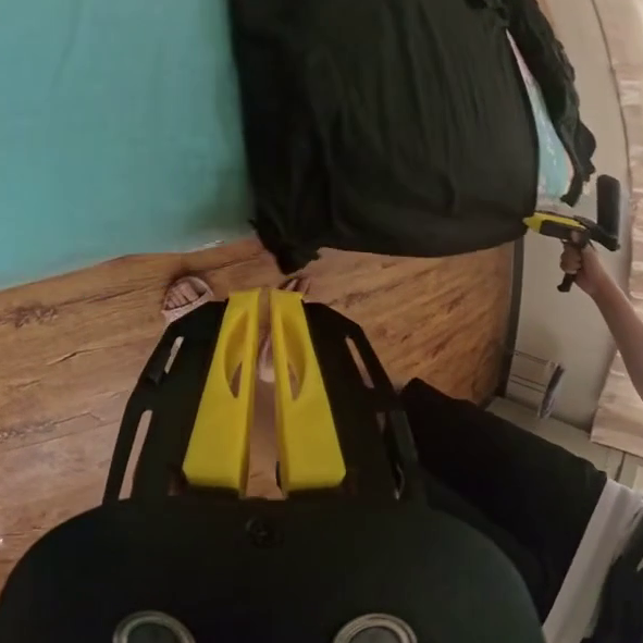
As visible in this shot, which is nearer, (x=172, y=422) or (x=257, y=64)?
(x=172, y=422)

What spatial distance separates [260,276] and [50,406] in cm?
61.1

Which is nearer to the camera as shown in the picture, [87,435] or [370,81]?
[370,81]

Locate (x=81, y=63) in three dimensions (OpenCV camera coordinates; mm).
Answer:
(-102, -113, 75)

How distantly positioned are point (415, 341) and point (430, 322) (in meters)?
0.127

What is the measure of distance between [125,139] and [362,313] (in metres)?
1.009

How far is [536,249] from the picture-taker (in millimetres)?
1755

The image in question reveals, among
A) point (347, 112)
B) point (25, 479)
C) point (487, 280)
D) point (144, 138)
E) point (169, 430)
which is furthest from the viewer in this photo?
point (487, 280)

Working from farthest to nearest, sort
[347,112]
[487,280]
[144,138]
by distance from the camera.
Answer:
[487,280] → [347,112] → [144,138]

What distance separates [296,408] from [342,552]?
39 mm

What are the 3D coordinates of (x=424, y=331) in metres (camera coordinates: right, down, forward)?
(0.469, 0.047, 1.361)

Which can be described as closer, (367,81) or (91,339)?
(367,81)

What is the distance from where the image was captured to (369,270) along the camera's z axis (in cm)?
105.1

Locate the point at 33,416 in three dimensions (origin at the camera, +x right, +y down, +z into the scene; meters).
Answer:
(-0.641, 0.236, 0.477)

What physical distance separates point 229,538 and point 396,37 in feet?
0.935

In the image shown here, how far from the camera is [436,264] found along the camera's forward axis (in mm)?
1315

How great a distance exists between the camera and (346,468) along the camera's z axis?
0.068 meters

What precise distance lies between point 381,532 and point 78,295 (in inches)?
27.05

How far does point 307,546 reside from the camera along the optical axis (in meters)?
0.048

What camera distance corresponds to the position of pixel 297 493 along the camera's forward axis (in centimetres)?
6.4

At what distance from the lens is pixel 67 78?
0.074m

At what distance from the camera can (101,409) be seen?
22.94 inches

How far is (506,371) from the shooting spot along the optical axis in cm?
220.3
